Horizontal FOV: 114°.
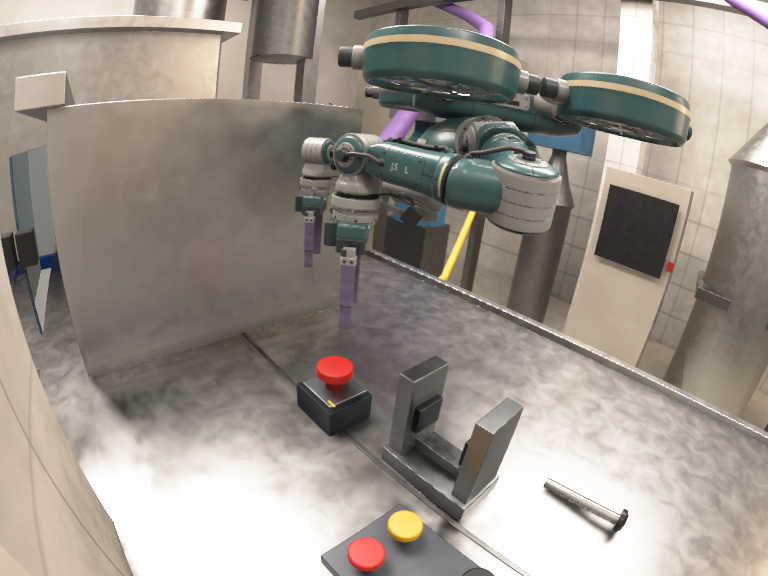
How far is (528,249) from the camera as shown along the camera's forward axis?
2920 millimetres

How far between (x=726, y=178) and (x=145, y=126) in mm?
3856

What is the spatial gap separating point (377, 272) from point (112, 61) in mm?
1410

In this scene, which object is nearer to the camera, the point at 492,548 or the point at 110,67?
the point at 492,548

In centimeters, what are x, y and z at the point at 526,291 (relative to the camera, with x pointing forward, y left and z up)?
(300.8, -116.2, -2.9)

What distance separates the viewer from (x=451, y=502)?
519 mm

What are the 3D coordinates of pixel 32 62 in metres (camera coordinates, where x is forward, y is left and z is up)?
(0.850, 1.339, 0.859)

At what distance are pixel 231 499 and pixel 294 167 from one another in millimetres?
733

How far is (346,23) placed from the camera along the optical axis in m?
4.533

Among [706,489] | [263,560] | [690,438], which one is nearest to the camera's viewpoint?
[263,560]

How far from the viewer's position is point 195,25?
120.8 cm

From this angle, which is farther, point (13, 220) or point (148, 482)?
point (13, 220)

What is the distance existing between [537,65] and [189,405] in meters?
4.207

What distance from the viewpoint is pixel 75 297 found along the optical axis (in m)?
0.621

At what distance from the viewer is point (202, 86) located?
1.408 metres

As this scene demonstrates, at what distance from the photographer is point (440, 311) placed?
47.45 inches

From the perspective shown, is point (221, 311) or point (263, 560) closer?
point (263, 560)

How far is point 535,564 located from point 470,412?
364mm

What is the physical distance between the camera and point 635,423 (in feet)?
2.415

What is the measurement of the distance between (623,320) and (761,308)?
0.924 meters

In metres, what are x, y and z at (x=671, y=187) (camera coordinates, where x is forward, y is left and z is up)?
(1.727, -1.638, 0.573)

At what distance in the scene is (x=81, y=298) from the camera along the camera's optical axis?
2.074 ft

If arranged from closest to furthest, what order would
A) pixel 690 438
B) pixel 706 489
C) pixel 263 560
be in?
pixel 263 560
pixel 706 489
pixel 690 438
